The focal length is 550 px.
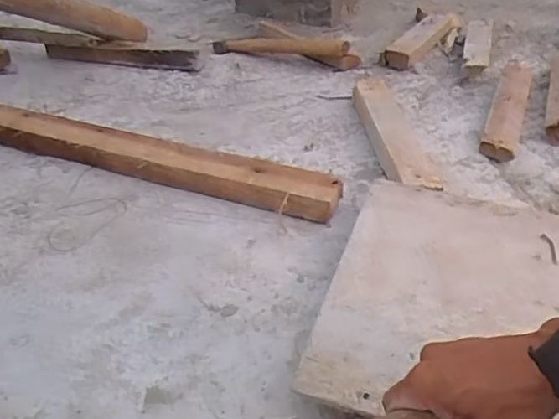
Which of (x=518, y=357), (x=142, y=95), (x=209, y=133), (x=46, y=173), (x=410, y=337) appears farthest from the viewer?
(x=142, y=95)

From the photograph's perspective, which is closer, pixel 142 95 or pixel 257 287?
pixel 257 287

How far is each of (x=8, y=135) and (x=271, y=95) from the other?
0.468m

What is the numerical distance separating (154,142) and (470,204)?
460 mm

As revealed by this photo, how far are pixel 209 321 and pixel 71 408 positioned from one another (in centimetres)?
15.8

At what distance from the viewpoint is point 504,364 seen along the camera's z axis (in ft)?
1.216

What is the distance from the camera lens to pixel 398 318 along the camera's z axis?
1.788 feet

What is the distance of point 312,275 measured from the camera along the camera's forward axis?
0.658m

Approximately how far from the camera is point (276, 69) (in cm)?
118.3

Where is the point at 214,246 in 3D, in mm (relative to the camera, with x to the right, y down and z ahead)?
(-82, 47, 701)

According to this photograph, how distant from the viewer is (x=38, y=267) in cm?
67.6

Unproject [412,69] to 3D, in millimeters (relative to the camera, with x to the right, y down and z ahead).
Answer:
(274, -287, 1141)

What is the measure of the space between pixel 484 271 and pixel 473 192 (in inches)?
8.80

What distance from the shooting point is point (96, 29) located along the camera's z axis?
1.174m

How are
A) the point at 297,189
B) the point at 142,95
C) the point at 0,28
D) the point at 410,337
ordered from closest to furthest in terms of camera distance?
the point at 410,337 → the point at 297,189 → the point at 142,95 → the point at 0,28

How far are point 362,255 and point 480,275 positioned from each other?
127mm

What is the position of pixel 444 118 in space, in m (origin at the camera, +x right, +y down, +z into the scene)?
(0.287, -0.158, 0.963)

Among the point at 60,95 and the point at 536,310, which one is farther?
the point at 60,95

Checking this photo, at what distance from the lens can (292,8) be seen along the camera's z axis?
4.643 ft

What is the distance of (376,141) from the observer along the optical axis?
2.951 feet

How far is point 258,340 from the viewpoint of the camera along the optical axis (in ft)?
1.888

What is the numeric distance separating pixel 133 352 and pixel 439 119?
0.654 metres

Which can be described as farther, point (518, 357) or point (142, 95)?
point (142, 95)
